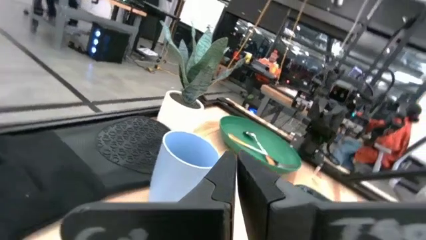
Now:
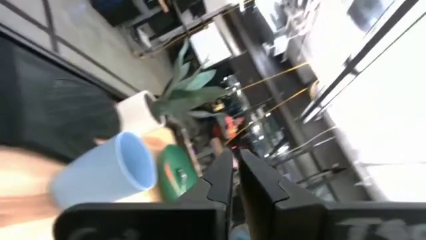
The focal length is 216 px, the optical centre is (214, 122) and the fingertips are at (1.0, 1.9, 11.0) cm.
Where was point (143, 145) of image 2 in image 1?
[190, 135]
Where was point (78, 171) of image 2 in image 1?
[161, 184]
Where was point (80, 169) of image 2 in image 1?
[160, 182]
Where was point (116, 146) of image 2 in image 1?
[167, 150]
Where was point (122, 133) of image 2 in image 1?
[165, 137]
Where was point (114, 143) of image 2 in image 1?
[163, 147]
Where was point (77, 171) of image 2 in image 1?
[160, 184]
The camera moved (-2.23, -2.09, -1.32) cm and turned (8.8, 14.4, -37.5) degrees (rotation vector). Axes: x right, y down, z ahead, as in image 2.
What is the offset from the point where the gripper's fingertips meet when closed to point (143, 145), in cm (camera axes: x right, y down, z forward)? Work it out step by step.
Same point in image 1: (190, 135)
Lens distortion: small
Without the rotation = (190, 135) rotated by (-8.8, -14.4, 37.5) degrees = (121, 131)
Shift in x = 121 - 143 = -22 px
Pixels from centre = 121 - 214 = -93 px
Depth = (focal length * move right - pixels from centre * move ahead) / shift = (216 * (-2.23) - (-93) * (-1.32)) / (-22) = (-481.68 - 122.76) / (-22) = -604.44 / (-22) = 27.5 cm
Right of the camera = (x - centre x) * depth / focal length = (143 - 214) * 27.5 / 216 = -9.0 cm
Down from the camera = (y - centre y) * depth / focal length = (145 - 122) * 27.5 / 216 = 2.9 cm
Offset = (right, down, depth) - fingertips = (-9.0, 2.9, 27.5) - (1.0, 1.9, 11.0) = (-10.0, 1.0, 16.5) cm
Would the fingertips close on that exact spot? no
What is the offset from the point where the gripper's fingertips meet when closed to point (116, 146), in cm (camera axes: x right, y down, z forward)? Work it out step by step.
Same point in image 1: (167, 150)
Lens distortion: small
Without the rotation = (167, 150) rotated by (-8.8, -14.4, 37.5) degrees = (88, 129)
Shift in x = 88 - 116 = -28 px
Pixels from centre = 88 - 214 = -126 px
Depth = (focal length * move right - pixels from centre * move ahead) / shift = (216 * (-2.23) - (-126) * (-1.32)) / (-28) = (-481.68 - 166.32) / (-28) = -648 / (-28) = 23.1 cm
Right of the camera = (x - centre x) * depth / focal length = (116 - 214) * 23.1 / 216 = -10.5 cm
Down from the camera = (y - centre y) * depth / focal length = (146 - 122) * 23.1 / 216 = 2.6 cm
Offset = (right, down, depth) - fingertips = (-10.5, 2.6, 23.1) - (1.0, 1.9, 11.0) = (-11.5, 0.7, 12.1) cm
Would the fingertips close on that exact spot? no
